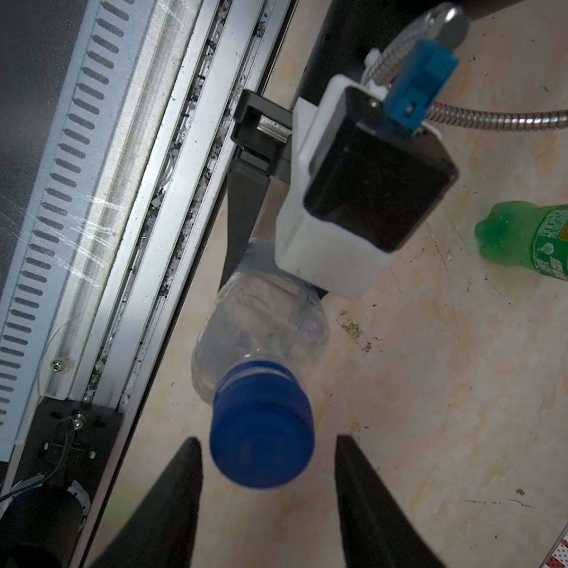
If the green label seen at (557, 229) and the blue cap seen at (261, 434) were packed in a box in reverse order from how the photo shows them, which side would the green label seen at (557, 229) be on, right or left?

left

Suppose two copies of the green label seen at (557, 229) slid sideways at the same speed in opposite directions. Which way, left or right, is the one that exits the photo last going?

left

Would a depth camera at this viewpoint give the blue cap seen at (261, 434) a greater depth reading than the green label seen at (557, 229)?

no

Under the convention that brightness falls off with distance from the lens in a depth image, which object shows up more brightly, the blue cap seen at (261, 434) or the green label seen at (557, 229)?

the blue cap

